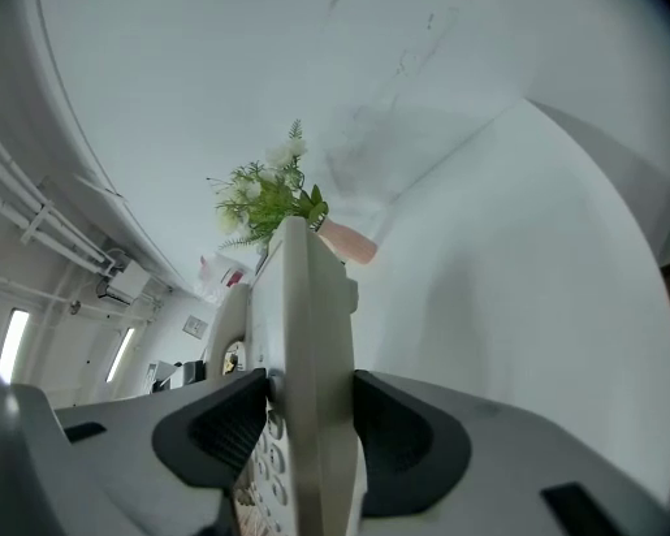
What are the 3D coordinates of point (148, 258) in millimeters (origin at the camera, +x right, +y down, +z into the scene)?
(-2995, -202, 2353)

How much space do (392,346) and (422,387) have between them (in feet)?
0.584

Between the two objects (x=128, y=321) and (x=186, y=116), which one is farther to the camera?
(x=128, y=321)

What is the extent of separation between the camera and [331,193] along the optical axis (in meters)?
0.512

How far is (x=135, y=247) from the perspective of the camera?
6.753 ft

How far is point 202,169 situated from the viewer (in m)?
0.533

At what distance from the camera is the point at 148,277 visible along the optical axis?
2.647m

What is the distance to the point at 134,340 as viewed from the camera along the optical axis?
298.0 cm

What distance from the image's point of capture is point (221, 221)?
0.814ft

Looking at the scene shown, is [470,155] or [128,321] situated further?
[128,321]

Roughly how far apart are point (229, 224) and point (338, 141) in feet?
0.956

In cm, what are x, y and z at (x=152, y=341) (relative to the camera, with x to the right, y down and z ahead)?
(-444.4, 180.4, 340.8)

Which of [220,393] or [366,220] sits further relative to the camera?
[366,220]

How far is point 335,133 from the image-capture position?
0.366 metres

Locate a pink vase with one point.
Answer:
(346, 241)

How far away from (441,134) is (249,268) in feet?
4.053

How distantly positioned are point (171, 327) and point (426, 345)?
18.634ft

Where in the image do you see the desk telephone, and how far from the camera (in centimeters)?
(305, 321), 9.8 centimeters

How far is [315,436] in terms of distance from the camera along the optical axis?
0.076 metres
